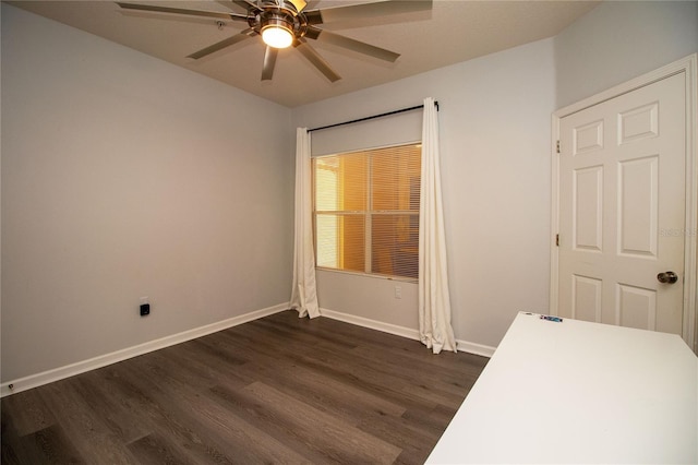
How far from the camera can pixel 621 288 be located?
6.56 ft

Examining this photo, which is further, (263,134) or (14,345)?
(263,134)

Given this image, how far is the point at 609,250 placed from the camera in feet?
6.77

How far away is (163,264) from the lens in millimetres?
2980

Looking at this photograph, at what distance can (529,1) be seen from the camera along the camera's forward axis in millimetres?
2088

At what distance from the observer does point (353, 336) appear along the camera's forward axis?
10.8 ft

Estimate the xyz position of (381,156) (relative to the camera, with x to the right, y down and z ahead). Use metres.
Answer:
(0.37, -0.88, 3.47)

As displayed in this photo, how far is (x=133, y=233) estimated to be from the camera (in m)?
2.77

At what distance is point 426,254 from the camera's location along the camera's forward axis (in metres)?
3.00

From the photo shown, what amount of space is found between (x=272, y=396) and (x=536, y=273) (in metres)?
2.39

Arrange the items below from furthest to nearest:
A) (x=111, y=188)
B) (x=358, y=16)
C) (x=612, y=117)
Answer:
(x=111, y=188), (x=612, y=117), (x=358, y=16)

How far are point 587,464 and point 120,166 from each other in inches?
136

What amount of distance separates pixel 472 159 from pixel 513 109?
1.73 ft

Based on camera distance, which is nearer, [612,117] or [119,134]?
[612,117]

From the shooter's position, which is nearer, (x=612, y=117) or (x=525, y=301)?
(x=612, y=117)

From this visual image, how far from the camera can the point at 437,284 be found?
9.75 ft

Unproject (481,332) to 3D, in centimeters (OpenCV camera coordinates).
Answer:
(128, 96, 289)

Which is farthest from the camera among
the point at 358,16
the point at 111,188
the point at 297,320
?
the point at 297,320

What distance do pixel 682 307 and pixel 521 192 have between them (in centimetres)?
130

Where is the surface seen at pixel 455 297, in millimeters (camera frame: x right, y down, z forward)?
(1073, 655, 3023)

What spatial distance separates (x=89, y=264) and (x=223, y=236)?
1219 mm

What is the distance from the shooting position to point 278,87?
3.55m

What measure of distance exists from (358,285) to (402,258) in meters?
0.71
